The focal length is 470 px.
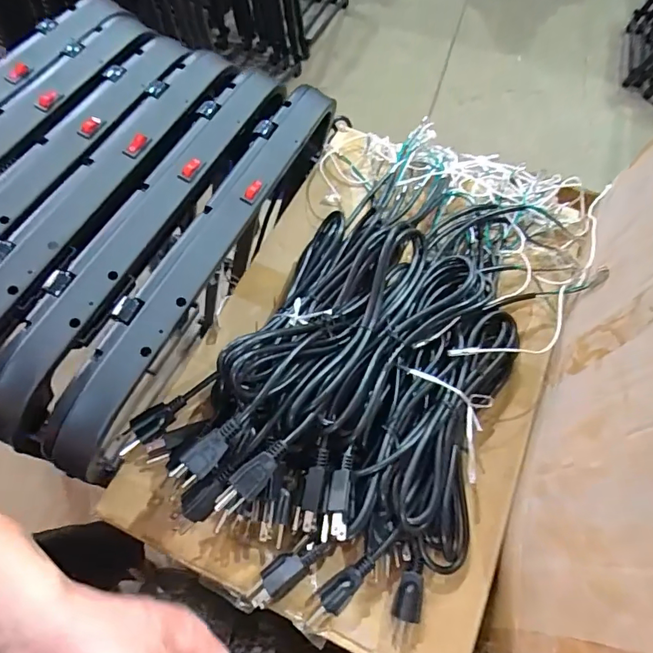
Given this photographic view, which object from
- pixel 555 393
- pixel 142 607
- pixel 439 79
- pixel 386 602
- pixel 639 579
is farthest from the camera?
pixel 439 79

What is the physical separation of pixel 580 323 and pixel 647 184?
0.479 feet

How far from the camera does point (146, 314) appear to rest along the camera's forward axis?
385 mm

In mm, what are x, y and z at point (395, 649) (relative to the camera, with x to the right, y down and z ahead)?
(55, 256, 373)

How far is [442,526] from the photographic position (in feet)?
1.335

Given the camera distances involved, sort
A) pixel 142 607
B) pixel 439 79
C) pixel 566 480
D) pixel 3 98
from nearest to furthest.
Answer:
pixel 142 607
pixel 566 480
pixel 3 98
pixel 439 79

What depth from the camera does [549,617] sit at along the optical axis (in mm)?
331

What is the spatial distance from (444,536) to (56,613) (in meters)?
0.293

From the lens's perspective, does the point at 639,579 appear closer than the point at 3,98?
Yes

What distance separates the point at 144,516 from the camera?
1.363 feet

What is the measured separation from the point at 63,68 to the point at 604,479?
0.663m

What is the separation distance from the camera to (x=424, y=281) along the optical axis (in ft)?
1.556

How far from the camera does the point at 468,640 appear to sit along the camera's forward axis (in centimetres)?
38.6

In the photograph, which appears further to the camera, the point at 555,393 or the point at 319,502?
the point at 555,393

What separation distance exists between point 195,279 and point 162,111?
0.215 meters

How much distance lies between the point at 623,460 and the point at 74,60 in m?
0.665

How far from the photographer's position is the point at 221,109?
493 mm

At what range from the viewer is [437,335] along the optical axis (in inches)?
18.46

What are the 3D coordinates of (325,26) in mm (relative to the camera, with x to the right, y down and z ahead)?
(-4, -1401, 2191)

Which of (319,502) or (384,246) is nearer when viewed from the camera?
(319,502)

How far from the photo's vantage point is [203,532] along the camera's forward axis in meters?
0.412

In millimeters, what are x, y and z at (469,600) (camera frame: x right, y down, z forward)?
(122, 233, 399)

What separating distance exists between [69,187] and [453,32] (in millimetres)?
2015
